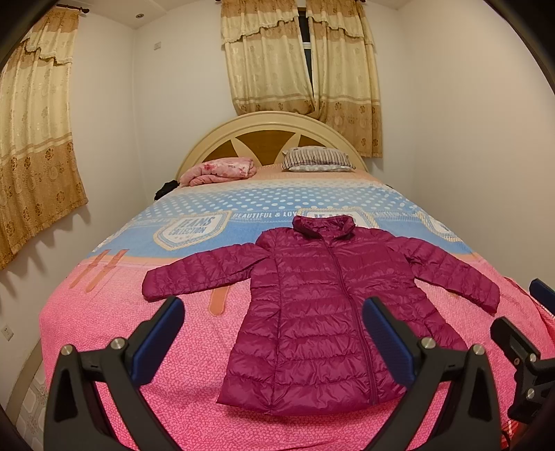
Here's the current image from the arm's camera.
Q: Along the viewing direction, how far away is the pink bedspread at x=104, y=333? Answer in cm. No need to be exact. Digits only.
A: 34
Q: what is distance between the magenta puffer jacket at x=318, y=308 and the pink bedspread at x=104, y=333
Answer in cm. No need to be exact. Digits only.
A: 49
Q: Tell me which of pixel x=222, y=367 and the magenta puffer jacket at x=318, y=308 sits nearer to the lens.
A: pixel x=222, y=367
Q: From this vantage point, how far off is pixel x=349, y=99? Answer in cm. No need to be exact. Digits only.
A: 161
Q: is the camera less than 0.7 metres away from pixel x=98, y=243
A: no
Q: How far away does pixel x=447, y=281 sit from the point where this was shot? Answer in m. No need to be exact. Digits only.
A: 0.40
